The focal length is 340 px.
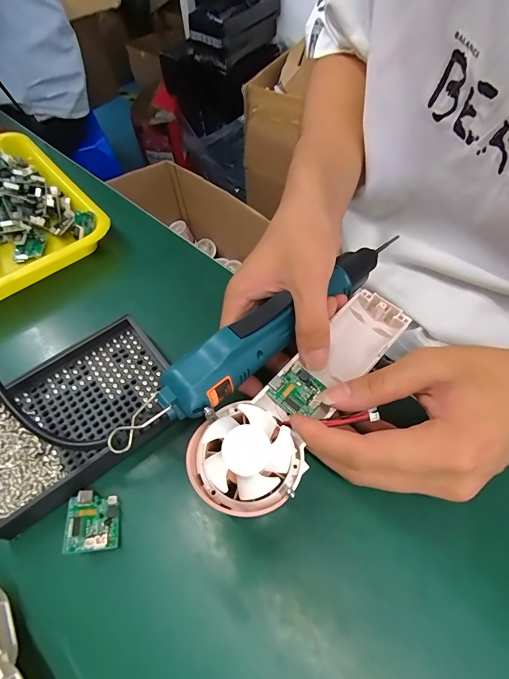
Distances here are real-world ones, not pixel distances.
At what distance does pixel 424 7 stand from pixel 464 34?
3.0cm

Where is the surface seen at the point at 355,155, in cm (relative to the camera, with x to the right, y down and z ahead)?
(8.6, -15.7, 29.1)

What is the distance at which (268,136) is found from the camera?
0.972 metres

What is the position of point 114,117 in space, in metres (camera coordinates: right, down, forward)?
(-0.590, -0.935, 1.442)

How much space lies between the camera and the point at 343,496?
0.732 ft

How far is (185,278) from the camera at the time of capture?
0.325 metres

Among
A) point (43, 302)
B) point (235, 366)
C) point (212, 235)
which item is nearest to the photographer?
point (235, 366)

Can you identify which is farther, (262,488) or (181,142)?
(181,142)

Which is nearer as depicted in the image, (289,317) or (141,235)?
(289,317)

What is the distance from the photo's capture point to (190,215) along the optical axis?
1.034 metres

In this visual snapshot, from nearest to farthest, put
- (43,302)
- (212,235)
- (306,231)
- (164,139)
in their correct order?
(306,231) → (43,302) → (212,235) → (164,139)

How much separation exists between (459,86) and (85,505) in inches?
14.35

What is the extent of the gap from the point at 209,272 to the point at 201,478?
0.635 ft

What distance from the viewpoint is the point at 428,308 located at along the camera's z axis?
335 mm

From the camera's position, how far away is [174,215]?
104.8 centimetres

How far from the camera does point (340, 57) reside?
12.13 inches

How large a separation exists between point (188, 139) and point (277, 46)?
0.451 m

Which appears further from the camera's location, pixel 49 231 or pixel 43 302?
pixel 49 231

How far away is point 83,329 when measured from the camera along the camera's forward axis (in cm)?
29.5

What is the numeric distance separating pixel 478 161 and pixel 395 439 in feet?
0.707

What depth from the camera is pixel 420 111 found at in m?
0.260

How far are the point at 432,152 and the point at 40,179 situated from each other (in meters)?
0.392

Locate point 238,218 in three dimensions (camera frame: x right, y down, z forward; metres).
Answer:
(-0.041, -0.312, 0.881)
